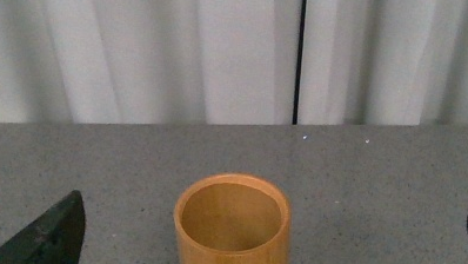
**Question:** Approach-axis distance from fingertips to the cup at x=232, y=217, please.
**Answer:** 19.7 centimeters

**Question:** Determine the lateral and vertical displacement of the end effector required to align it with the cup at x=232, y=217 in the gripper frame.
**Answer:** left 0.6 centimeters; down 19.4 centimeters

